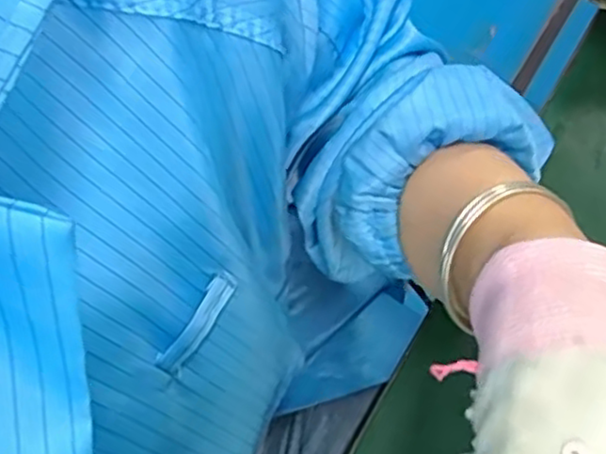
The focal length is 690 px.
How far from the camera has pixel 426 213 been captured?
0.257 meters

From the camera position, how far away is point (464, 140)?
0.863 feet

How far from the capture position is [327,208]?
0.306 m

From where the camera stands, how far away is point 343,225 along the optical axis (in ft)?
0.952

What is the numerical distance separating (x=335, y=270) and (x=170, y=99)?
0.521 feet

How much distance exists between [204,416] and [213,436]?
12 millimetres

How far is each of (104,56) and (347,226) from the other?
0.131m

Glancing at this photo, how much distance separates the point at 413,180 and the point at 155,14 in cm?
12.1

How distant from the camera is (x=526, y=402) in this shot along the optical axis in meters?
0.163

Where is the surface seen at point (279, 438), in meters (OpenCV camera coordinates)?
(-0.011, 0.124, 0.424)

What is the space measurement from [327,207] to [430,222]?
0.063 metres

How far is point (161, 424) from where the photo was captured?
232 millimetres

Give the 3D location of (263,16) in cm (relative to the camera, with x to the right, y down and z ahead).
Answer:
(-1.2, -6.8, 22.1)

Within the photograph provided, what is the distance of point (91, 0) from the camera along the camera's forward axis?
0.595 feet

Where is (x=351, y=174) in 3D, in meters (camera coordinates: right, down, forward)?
(0.021, -0.022, 0.277)

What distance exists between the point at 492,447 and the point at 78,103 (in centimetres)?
13.9

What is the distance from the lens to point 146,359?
22.3 cm

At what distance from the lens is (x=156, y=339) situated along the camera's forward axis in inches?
8.83
